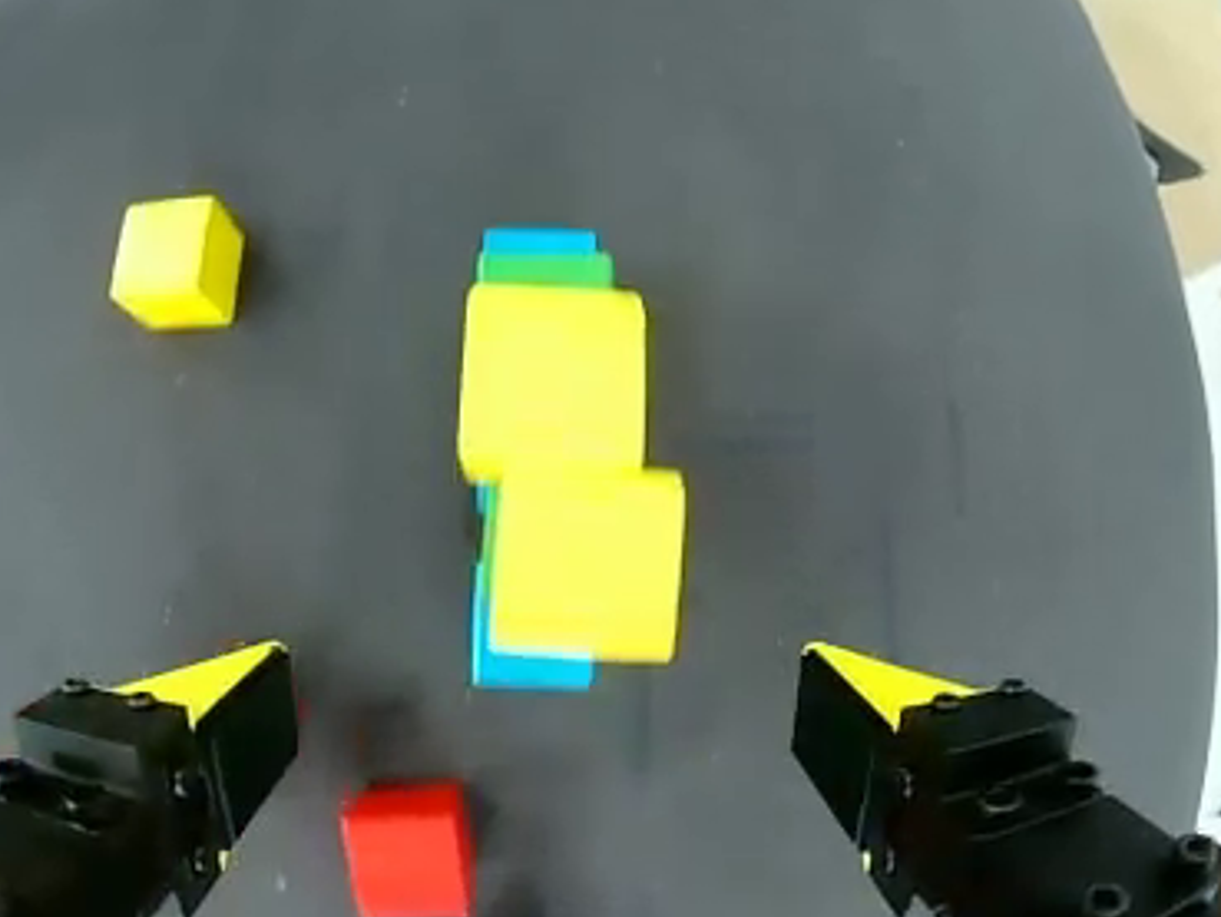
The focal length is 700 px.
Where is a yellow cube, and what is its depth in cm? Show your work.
Location: (584, 541)
Edge pixels: (491, 566), (679, 566)
Size in the image = 679 - 491 = 188 px
Actual size ≈ 3.0 cm
Depth = focal length * actual size / size in the image = 700 * 3.0 / 188 = 11.2 cm
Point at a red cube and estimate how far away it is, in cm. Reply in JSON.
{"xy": [405, 832], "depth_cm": 14.6}
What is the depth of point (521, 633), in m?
0.106
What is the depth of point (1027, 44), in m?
0.266
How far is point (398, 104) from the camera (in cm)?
22.0
